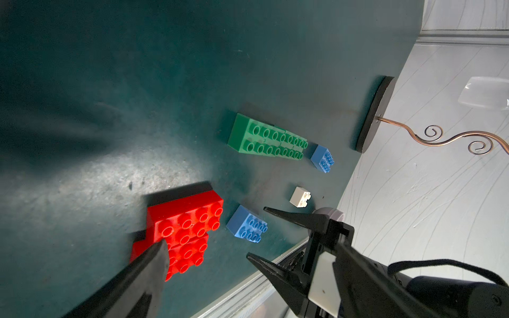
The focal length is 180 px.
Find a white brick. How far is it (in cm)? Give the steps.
Location: (300, 196)
Edge pixels: (296, 206), (304, 189)
Span in pixels = sqrt((304 - 296)**2 + (206 - 189)**2) = 19 px
Real span ~ 3.5 cm
Distance from the camera = focal length * real span / span in pixels = 180 * 3.5 / 19 = 33.2 cm
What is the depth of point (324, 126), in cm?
32.2
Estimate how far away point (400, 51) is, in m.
0.50
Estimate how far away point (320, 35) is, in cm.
21.4
